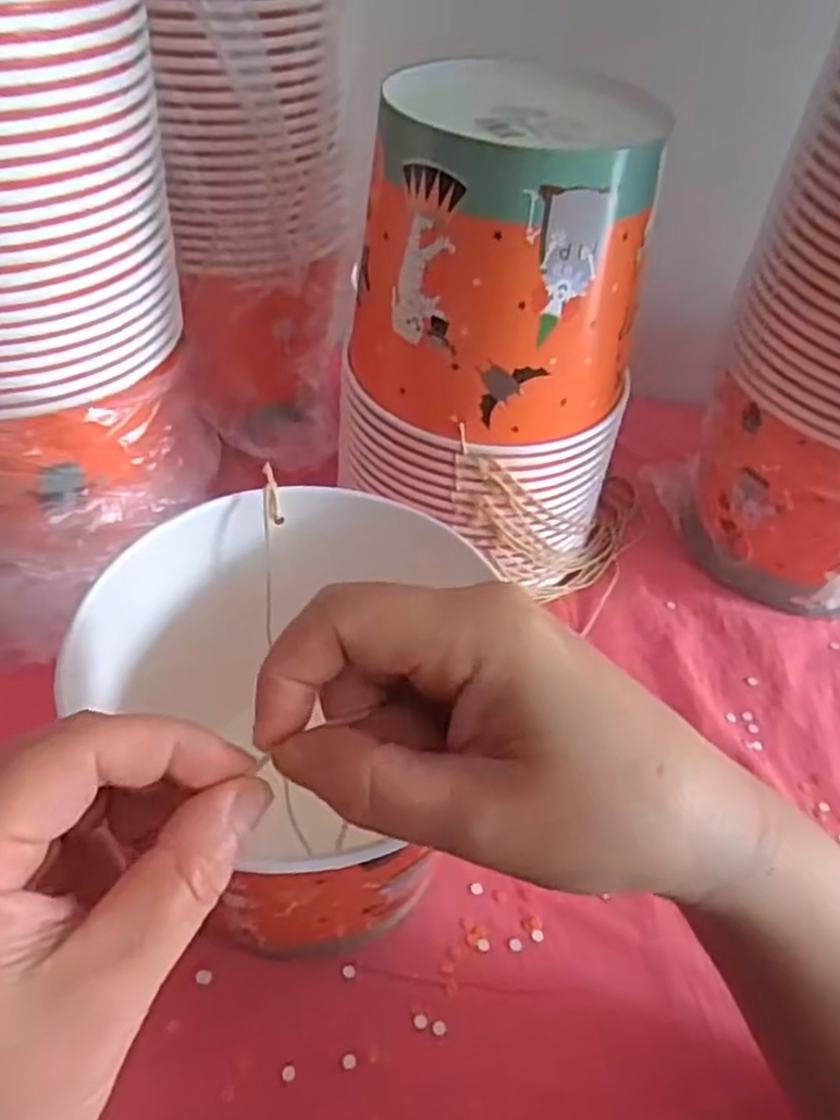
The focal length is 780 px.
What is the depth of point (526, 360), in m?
0.354
